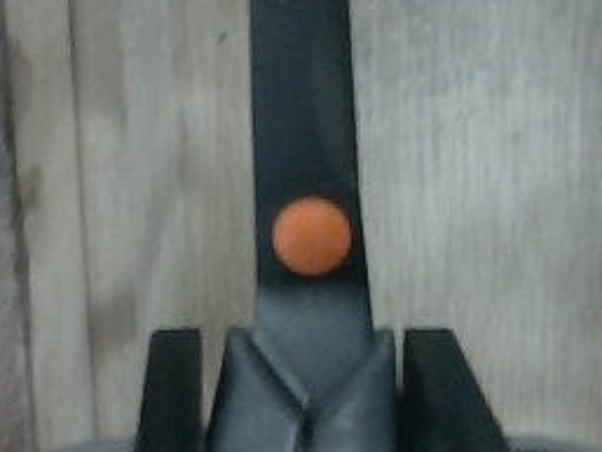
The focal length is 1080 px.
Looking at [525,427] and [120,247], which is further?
[525,427]

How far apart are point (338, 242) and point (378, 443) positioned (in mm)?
27

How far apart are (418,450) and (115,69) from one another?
0.099 meters

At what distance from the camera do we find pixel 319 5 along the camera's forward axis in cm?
13.5

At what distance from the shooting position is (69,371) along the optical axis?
19.0 centimetres

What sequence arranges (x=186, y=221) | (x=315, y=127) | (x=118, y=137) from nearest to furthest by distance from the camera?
1. (x=315, y=127)
2. (x=118, y=137)
3. (x=186, y=221)

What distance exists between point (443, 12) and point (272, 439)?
0.112 meters

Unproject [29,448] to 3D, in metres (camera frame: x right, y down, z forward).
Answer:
(-0.045, 0.036, 0.180)

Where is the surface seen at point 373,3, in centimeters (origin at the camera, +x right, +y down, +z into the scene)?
(1.5, -4.6, 22.5)

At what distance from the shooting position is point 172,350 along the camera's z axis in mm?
142

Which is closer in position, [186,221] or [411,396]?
[411,396]

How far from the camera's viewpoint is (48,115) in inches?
7.04

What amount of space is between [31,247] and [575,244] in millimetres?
116

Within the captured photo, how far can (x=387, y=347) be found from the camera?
148 millimetres

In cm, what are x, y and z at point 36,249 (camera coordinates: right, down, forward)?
(-4.3, 0.4, 17.6)

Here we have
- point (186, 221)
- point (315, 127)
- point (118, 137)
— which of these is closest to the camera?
point (315, 127)

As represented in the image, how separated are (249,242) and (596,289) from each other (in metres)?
0.073

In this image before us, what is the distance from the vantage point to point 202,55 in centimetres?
23.0

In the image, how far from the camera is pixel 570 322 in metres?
0.236

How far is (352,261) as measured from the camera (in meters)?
0.143

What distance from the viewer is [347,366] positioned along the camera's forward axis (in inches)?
5.75

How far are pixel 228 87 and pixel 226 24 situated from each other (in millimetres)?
14
